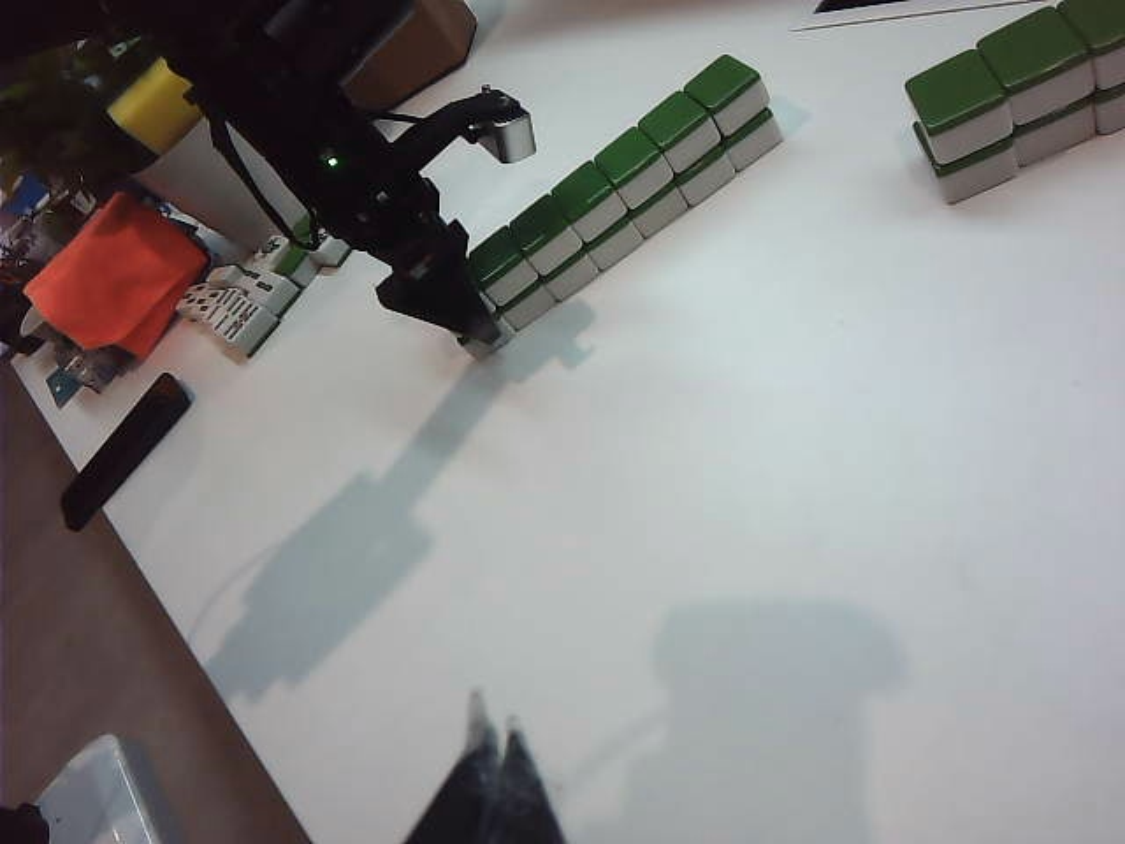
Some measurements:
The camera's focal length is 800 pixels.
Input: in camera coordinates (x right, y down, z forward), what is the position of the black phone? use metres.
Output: (-0.412, 0.027, 0.738)
